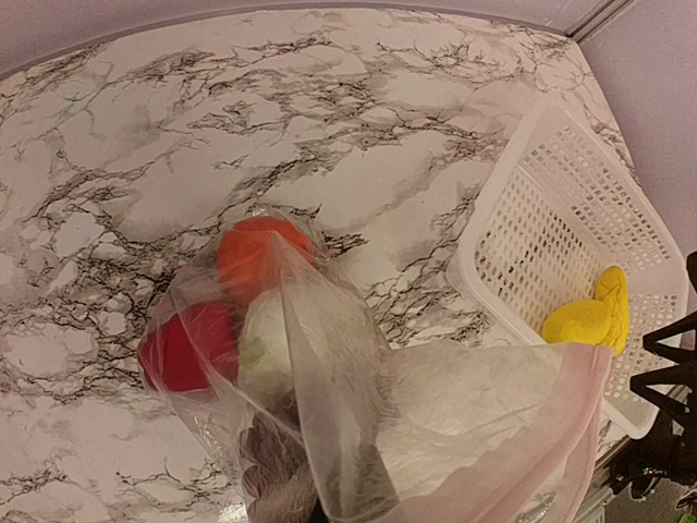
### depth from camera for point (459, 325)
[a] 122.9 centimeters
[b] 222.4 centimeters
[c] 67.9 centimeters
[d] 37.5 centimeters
[d] 37.5 centimeters

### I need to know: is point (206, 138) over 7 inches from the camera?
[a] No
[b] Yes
[b] Yes

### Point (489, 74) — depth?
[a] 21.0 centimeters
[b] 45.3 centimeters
[b] 45.3 centimeters

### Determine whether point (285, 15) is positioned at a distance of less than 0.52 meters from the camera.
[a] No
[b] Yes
[b] Yes

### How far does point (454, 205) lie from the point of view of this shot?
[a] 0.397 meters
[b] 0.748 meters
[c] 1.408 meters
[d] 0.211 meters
[a] 0.397 meters

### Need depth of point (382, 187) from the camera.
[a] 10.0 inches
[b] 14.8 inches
[b] 14.8 inches

